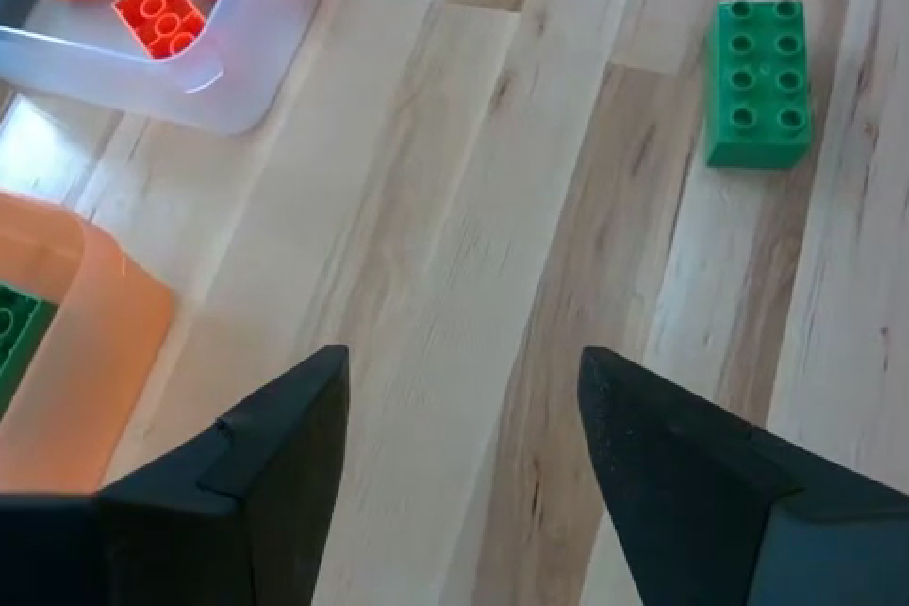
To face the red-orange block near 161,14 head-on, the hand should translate 13.5 cm left and 7.2 cm up.
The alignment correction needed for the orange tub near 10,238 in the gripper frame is 20.6 cm left and 2.8 cm down.
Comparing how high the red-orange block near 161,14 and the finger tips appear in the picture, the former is higher.
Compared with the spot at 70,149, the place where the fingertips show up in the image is lower.
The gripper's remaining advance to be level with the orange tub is 17.9 cm.
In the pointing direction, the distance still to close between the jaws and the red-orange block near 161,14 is 21.9 cm.
